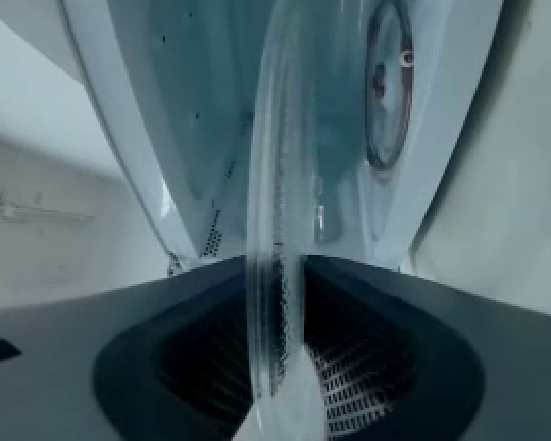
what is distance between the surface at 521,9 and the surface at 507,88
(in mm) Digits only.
45
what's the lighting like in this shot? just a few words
dim with a bluish tint
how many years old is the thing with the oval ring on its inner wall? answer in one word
unknown
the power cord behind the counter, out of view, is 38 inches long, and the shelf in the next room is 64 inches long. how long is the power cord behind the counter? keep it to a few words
38 inches
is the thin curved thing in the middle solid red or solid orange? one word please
clear
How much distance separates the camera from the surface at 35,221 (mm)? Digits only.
2595
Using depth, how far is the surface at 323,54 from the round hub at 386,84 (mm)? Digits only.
173
